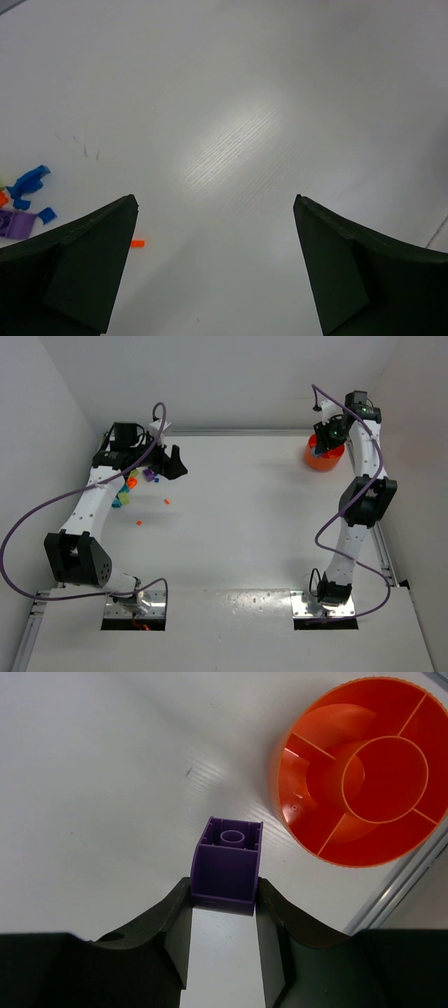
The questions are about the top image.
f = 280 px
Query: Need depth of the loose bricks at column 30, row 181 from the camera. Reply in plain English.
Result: The camera depth at the loose bricks at column 30, row 181 is 33.4 cm.
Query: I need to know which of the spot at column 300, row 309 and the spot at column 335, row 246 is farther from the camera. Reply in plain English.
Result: Looking at the spot at column 300, row 309 and the spot at column 335, row 246, the one further back is the spot at column 300, row 309.
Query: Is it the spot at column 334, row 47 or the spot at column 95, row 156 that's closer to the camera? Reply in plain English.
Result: Checking the spot at column 334, row 47 against the spot at column 95, row 156, the one with less depth is the spot at column 95, row 156.
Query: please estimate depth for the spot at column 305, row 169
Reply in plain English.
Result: The spot at column 305, row 169 sits 43.1 cm from the camera.
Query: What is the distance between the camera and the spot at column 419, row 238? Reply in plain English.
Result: In camera coordinates, the spot at column 419, row 238 has a depth of 45.4 cm.
